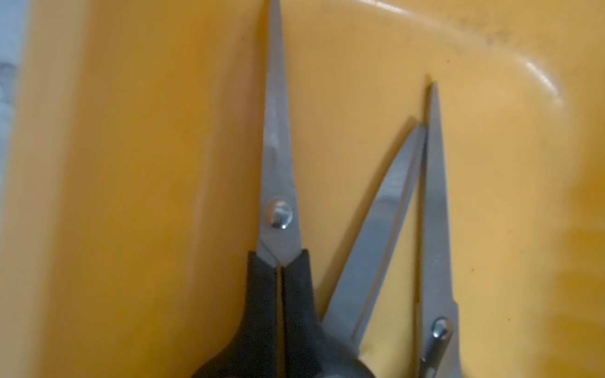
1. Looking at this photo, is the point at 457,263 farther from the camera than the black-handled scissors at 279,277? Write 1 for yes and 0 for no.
1
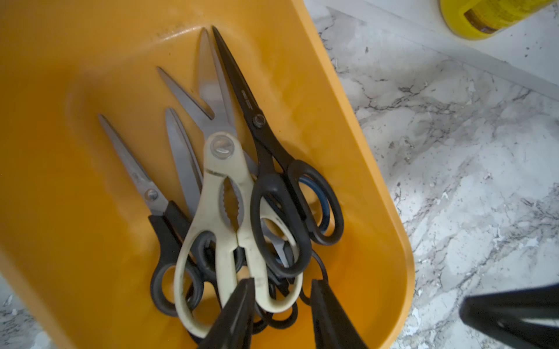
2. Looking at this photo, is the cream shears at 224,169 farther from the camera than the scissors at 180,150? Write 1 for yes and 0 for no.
0
